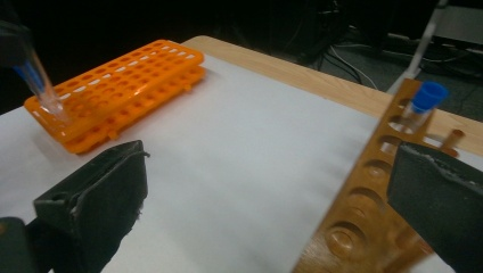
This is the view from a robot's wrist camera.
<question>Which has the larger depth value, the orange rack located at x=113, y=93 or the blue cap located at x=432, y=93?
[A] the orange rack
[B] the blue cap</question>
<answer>A</answer>
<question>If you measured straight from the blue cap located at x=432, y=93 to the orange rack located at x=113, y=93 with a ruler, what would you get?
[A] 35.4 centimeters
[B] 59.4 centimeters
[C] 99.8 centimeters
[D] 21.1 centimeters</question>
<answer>A</answer>
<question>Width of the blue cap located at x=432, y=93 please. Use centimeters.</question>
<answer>1.6 centimeters</answer>
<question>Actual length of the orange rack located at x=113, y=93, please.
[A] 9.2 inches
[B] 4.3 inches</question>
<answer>A</answer>
